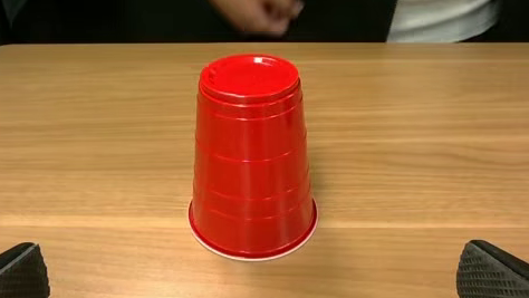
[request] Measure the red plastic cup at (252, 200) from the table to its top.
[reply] 11.2 centimeters
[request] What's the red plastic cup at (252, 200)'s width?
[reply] 7.0 centimeters
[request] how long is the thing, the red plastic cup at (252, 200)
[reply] 13.4 centimeters
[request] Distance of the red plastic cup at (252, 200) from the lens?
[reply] 26.9 centimeters
